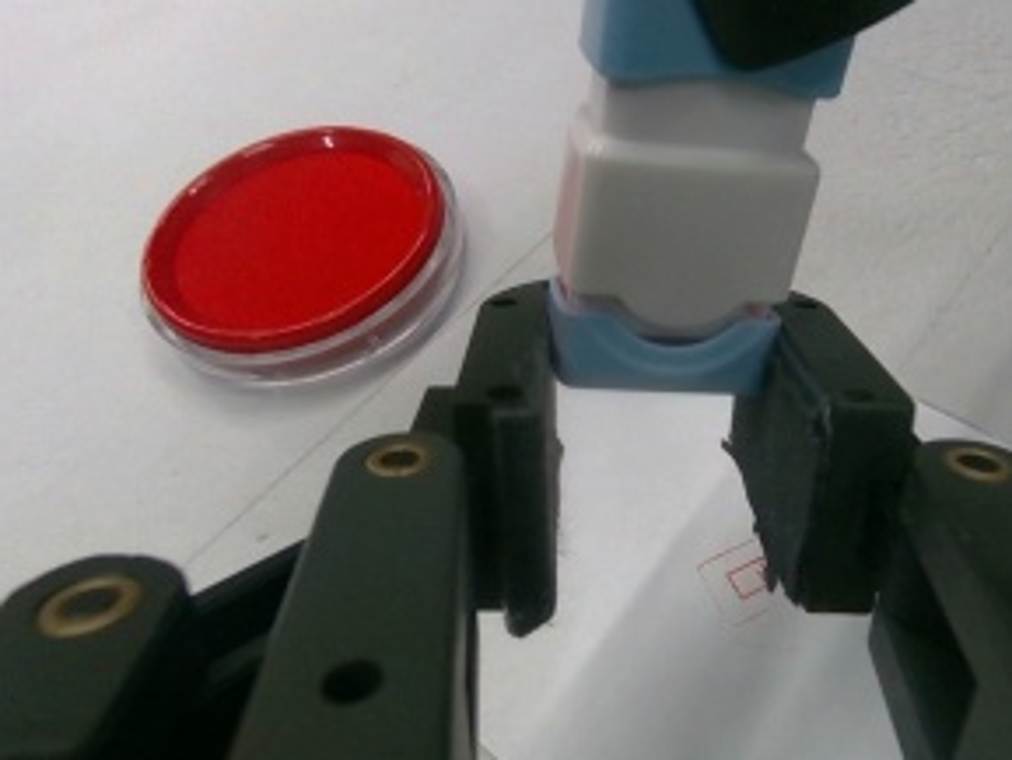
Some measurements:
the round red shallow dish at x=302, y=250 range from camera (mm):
186
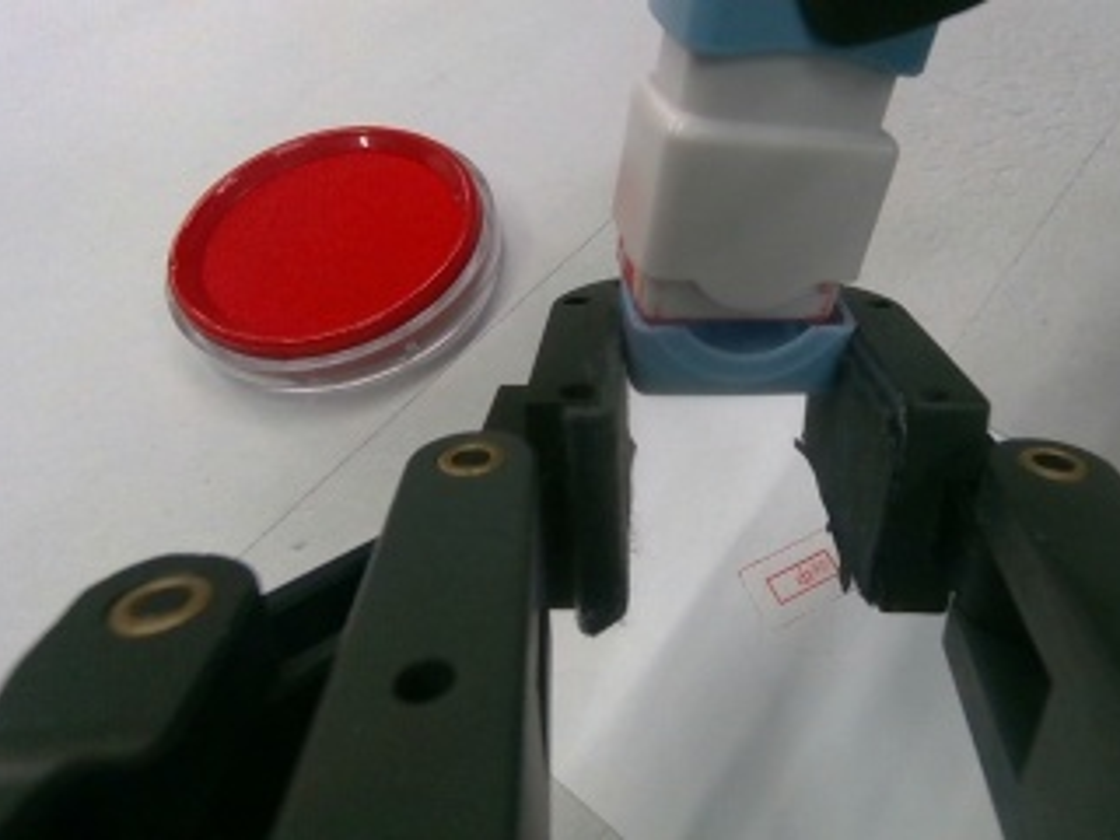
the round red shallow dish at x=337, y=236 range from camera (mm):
185
